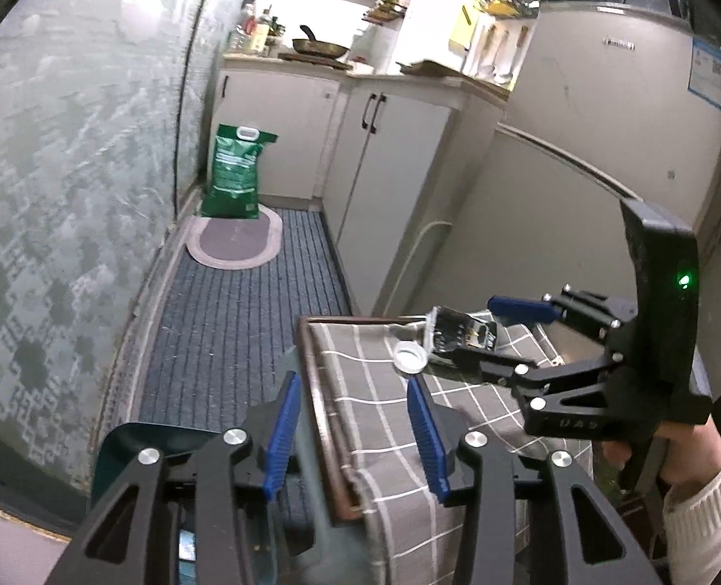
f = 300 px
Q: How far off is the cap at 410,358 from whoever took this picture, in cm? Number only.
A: 27.1
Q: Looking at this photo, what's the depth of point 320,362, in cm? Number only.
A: 22.6
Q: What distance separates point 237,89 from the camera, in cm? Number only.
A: 99.3
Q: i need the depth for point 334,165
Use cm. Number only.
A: 127.6
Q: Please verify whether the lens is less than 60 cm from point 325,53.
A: No.
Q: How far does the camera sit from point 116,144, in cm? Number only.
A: 36.4
